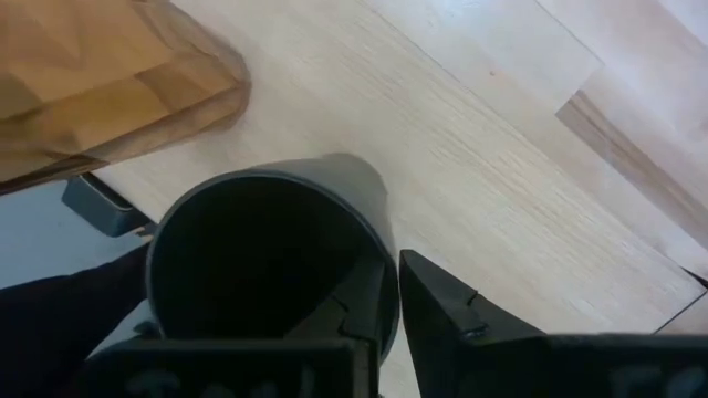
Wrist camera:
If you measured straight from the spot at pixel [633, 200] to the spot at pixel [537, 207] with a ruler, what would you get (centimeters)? roughly 9 cm
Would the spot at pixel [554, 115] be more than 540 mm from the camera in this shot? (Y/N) N.
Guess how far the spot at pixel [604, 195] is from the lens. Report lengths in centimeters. Roughly 25 cm from the viewpoint.
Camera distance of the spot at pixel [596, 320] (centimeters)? 23 cm from the camera.
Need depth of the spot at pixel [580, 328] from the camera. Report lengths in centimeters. That's 23 cm.
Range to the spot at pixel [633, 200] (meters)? The spot at pixel [633, 200] sits about 0.25 m away.
